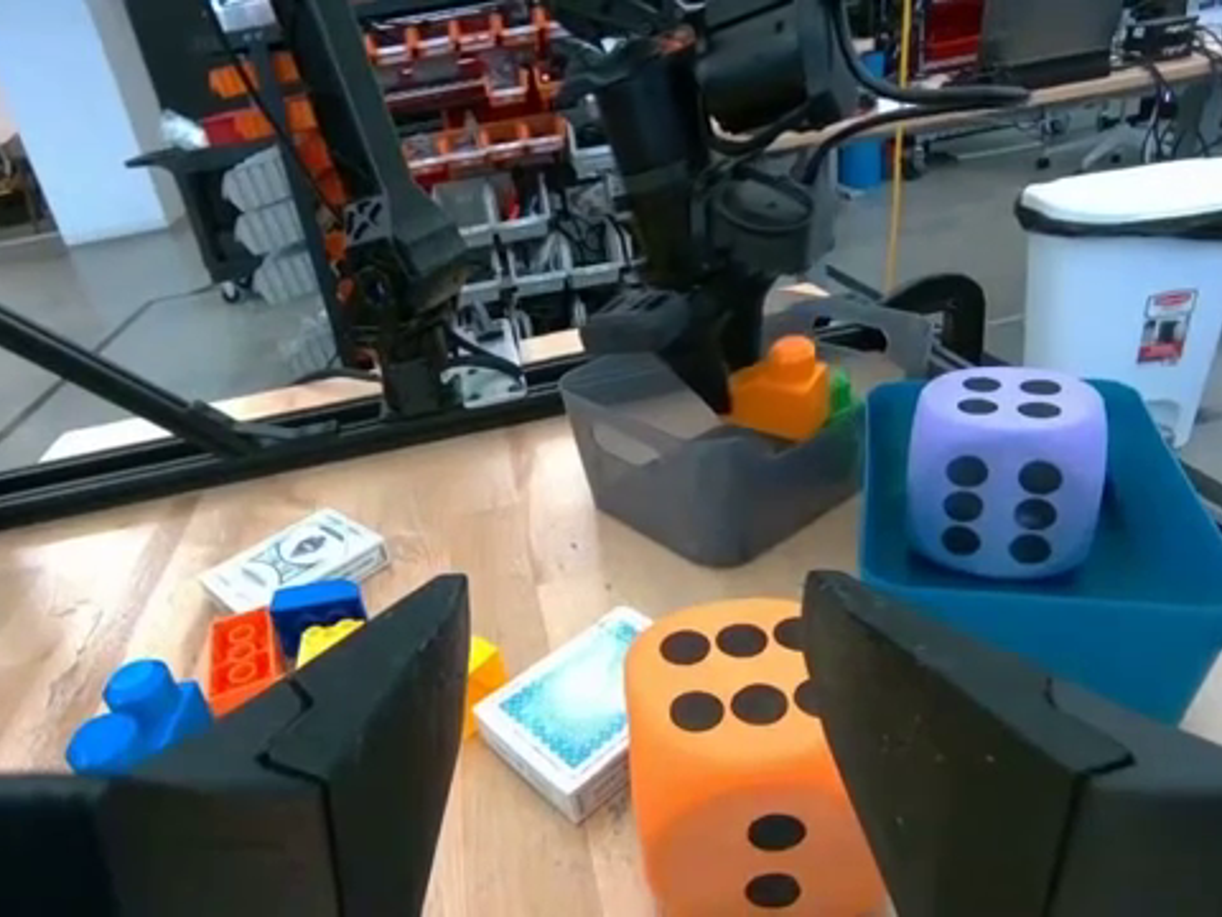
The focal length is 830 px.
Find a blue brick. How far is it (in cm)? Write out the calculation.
Location: (322, 602)
Endpoints: (275, 629), (357, 588)
Apparent size = √((357 − 275)² + (629 − 588)²) = 92 px
Physical size ≈ 4.8 cm
Depth = focal length × physical size / apparent size = 830 × 4.8 / 92 = 43.3 cm
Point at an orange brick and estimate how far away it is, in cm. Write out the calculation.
Location: (248, 663)
Endpoints: (208, 670), (278, 653)
Apparent size = √((278 − 208)² + (670 − 653)²) = 72 px
Physical size ≈ 3.4 cm
Depth = focal length × physical size / apparent size = 830 × 3.4 / 72 = 39.2 cm
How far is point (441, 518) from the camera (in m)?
0.536
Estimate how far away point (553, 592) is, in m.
0.448
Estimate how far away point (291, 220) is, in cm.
254.4
